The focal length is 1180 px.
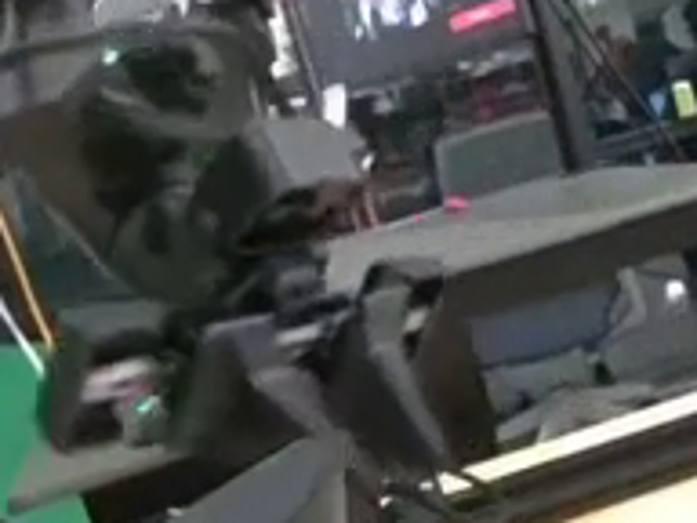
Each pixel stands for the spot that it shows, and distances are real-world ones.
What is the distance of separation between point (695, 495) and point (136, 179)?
1.412 feet

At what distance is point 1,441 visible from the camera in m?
3.168

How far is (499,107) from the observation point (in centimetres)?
340.4

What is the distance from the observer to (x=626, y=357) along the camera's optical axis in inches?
133.87

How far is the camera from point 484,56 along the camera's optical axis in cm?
118.1

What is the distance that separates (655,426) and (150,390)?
0.516m

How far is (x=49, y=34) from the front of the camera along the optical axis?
44.9 cm

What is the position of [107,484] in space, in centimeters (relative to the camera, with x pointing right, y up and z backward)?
(-20.2, -19.2, -105.7)

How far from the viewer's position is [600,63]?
3.528 m

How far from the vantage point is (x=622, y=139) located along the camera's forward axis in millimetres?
3514

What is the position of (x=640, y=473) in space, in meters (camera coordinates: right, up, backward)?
(0.196, -0.142, -0.771)

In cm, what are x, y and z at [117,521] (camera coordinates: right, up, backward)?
(-19.5, -22.6, -106.7)

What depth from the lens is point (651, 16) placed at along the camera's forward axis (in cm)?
354.6

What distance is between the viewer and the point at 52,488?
3.456 feet
